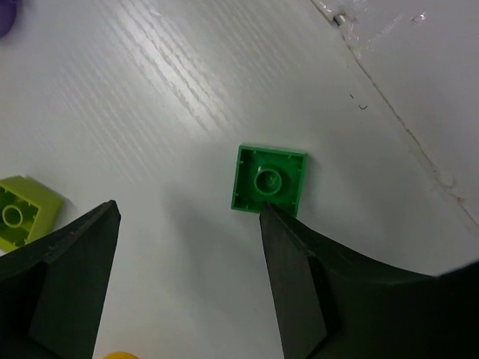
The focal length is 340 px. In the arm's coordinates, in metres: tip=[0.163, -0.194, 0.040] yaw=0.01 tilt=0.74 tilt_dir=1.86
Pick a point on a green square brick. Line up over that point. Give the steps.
Green square brick: at (269, 175)
Going straight down, the gripper lands at: (210, 192)
Gap right in the picture ≈ 0.033 m
Gap up in the picture ≈ 0.013 m
Picture right, in the arm's axes = (cos(yaw), sin(yaw)) = (cos(0.01), sin(0.01)) = (1.000, 0.010)
Picture up, in the arm's axes = (-sin(yaw), cos(yaw)) = (-0.010, 1.000)
Move = gap right · picture right + gap up · picture up = 0.033 · (1.000, 0.010) + 0.013 · (-0.010, 1.000) = (0.033, 0.013) m
Goal = tip + move = (0.163, -0.194) + (0.033, 0.013) = (0.196, -0.181) m
Length of the move = √(0.033² + 0.013²) = 0.035 m
Lined up to begin with (within 0.02 m)? 0.035 ≥ 0.02, so no
